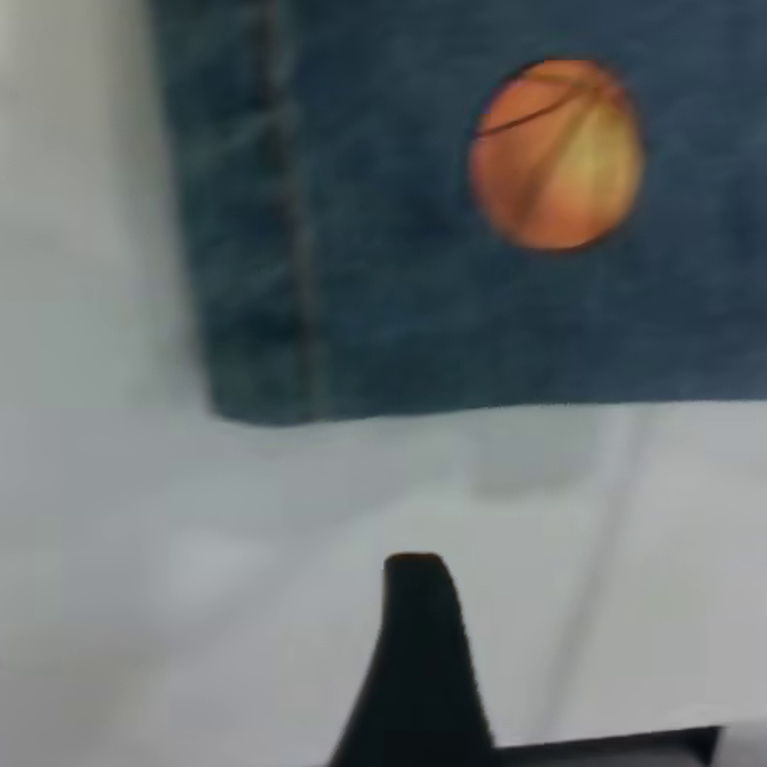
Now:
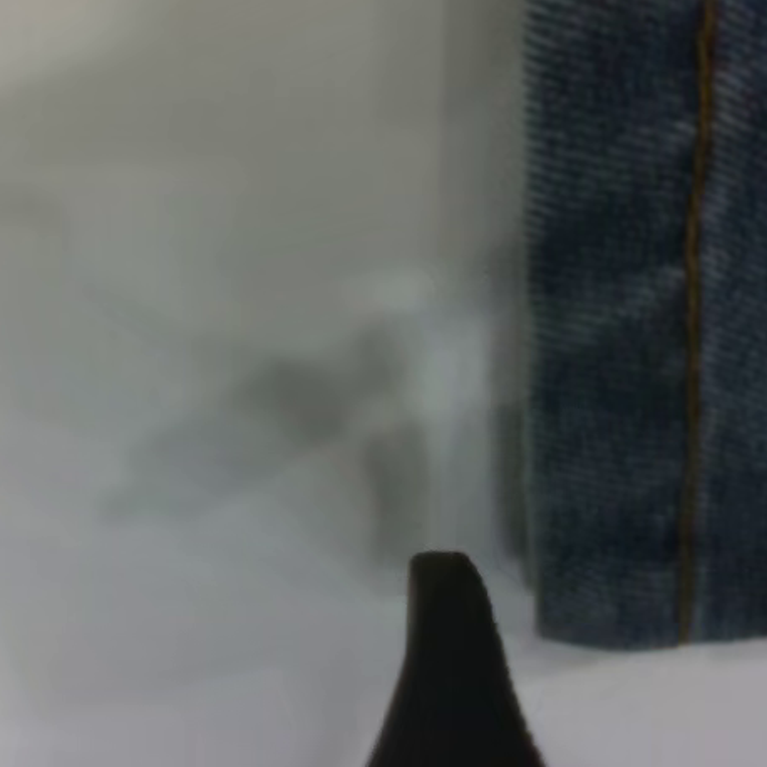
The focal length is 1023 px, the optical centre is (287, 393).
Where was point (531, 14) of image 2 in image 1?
out of view
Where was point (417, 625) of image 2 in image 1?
on the gripper
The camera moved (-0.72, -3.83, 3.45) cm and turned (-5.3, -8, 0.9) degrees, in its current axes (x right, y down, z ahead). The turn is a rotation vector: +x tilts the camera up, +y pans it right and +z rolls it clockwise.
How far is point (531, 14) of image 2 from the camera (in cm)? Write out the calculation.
Same point in image 1: out of view, so can't triangulate
Depth by eye ≈ 12.7 cm
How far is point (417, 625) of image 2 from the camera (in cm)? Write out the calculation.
Same point in image 1: it moves with the camera, so can't triangulate
Depth by eye ≈ 10.6 cm
